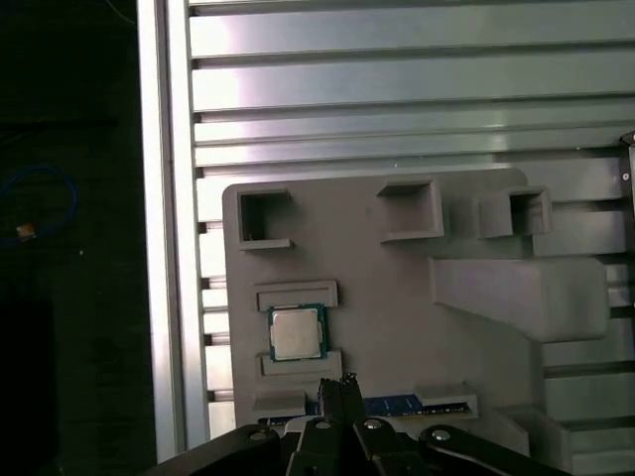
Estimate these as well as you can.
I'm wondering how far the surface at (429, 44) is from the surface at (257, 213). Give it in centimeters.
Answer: Looks like 17.9 cm.
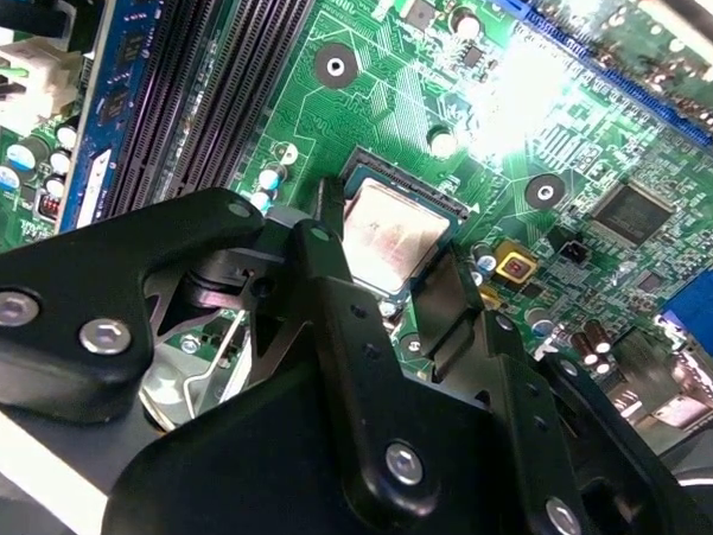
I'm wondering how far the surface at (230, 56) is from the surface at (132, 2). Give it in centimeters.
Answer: Looks like 3.0 cm.
